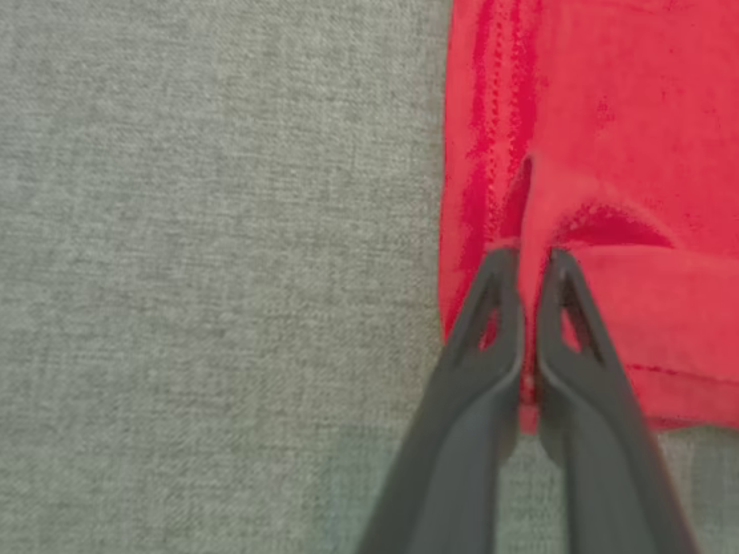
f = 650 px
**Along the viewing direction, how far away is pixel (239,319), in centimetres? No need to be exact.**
14 centimetres

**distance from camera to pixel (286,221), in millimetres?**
141 millimetres

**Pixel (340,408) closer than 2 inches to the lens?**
nope

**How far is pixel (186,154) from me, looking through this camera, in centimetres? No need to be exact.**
14 centimetres

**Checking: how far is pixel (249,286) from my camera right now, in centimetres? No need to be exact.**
14 centimetres

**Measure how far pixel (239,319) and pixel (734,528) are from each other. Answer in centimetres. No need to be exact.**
11 centimetres

